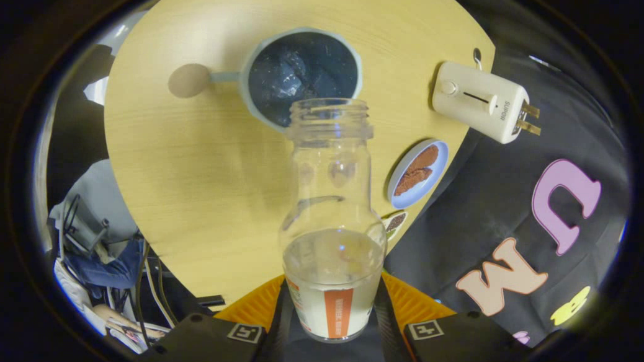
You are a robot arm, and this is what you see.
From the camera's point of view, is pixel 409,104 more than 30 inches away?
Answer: no
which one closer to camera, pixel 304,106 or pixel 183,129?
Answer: Pretty sure it's pixel 304,106.
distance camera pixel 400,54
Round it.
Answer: Around 10 inches.
